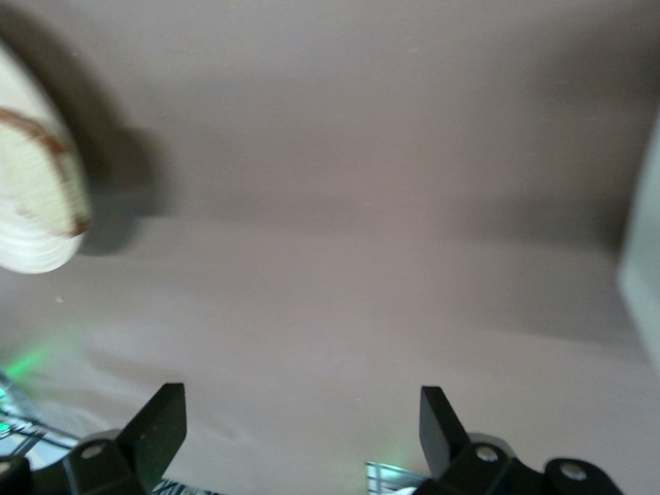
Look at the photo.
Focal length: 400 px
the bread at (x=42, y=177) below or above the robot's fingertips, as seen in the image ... Above.
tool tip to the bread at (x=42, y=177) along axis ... 25.3 centimetres.
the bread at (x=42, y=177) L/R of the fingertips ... Left.
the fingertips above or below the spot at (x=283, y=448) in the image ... Above.
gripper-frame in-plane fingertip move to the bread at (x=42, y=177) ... Left by 28.0 centimetres, up by 10.4 centimetres.
